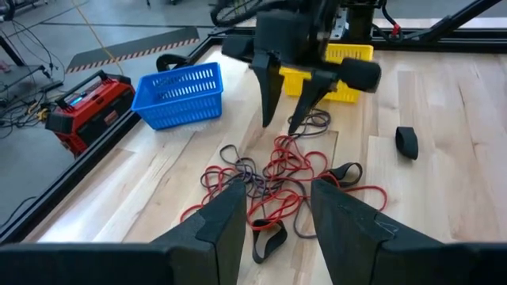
Figure out the distance from the fingertips to the yellow basket at (360, 51). I need it in m. Number only. 0.442
Looking at this frame, should the TCP go left to align with the blue basket at (162, 109)? Yep
How far in the gripper's pointing direction does the blue basket at (162, 109) lie beyond the fingertips? I need it in m. Number only. 0.313
